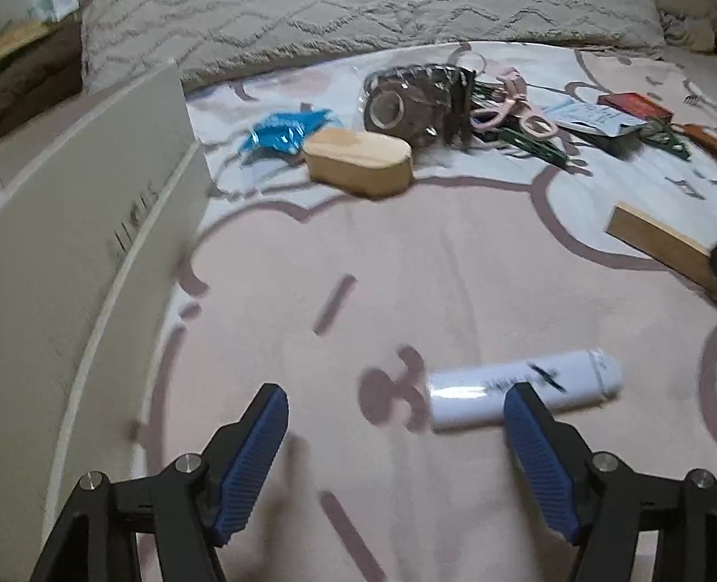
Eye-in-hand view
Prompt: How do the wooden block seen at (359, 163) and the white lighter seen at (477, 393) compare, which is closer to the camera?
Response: the white lighter

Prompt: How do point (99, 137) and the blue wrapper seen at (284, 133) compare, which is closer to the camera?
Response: point (99, 137)

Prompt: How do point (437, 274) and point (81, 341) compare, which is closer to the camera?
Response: point (81, 341)

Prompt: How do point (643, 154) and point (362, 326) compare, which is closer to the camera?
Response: point (362, 326)

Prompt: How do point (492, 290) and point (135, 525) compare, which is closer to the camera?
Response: point (135, 525)

